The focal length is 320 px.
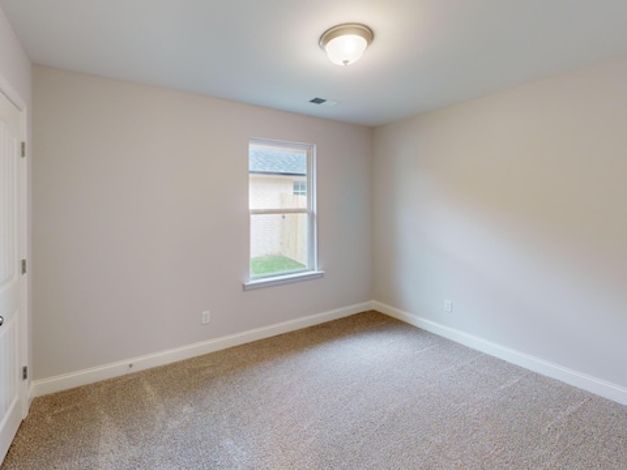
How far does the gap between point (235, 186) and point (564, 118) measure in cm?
286

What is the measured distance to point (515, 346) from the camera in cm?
307

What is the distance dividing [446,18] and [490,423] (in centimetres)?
253

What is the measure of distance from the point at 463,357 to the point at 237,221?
255 cm

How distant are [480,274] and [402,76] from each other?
2.03m

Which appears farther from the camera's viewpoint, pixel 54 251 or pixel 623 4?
pixel 54 251

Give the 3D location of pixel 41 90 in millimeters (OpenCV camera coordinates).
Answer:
(-2019, -1067, 2184)

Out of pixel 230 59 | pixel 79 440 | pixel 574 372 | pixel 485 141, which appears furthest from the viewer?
pixel 485 141

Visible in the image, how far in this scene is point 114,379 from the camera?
8.18ft

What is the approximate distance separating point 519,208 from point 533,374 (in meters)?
1.44

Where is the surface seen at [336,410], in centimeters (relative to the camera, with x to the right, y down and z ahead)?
(15, 124, 227)

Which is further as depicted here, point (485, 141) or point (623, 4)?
point (485, 141)

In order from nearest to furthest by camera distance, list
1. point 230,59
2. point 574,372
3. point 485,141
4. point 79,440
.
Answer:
point 79,440 → point 230,59 → point 574,372 → point 485,141

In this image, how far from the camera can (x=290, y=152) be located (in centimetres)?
371

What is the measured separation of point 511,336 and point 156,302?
326 centimetres

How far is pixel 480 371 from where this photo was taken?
2.90 meters

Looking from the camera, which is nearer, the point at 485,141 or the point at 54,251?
the point at 54,251

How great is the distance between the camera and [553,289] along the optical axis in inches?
111

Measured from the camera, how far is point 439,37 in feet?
6.84

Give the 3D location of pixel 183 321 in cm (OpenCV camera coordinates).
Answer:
(-123, 81, 289)

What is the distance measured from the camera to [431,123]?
366cm

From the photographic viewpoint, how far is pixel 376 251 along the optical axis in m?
4.38

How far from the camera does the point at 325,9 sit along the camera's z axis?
5.76 feet
